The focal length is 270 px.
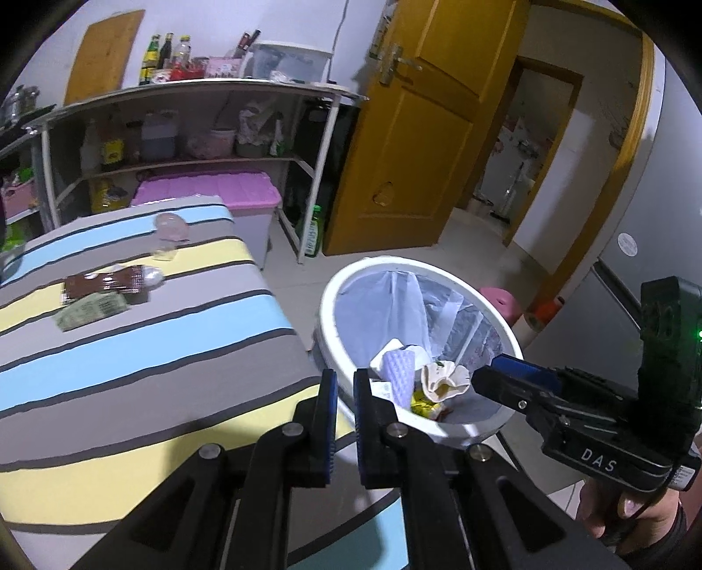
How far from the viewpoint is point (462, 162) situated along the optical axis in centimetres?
132.3

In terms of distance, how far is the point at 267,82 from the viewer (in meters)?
0.580

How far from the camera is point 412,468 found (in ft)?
0.206

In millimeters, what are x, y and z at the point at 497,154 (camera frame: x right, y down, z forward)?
(1794, -1811, 2530)

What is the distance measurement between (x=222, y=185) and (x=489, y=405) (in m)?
1.048

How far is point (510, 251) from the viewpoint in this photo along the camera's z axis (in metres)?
2.269

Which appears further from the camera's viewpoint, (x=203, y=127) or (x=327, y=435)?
(x=203, y=127)

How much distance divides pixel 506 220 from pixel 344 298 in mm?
3709

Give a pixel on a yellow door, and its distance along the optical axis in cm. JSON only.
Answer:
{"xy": [417, 131], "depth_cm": 101.0}

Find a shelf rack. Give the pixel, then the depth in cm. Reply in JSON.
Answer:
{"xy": [175, 131], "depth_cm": 76.7}

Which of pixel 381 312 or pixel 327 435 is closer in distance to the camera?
pixel 327 435

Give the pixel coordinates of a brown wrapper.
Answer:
[105,280]

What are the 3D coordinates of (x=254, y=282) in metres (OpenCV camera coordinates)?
(-0.094, -0.023, 0.258)

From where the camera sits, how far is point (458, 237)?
202.8 cm

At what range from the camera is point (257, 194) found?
0.863 metres

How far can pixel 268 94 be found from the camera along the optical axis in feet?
2.690

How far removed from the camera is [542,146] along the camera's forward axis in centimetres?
231.5

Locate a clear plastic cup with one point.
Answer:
(171,228)

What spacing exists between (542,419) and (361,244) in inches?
51.42

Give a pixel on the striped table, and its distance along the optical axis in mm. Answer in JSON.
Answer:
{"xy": [131, 350], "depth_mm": 163}

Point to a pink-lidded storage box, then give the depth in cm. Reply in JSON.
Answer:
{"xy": [238, 188], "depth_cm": 87.0}

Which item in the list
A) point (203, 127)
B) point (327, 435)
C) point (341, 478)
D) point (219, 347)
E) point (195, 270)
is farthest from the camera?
point (203, 127)

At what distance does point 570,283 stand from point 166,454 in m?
1.392
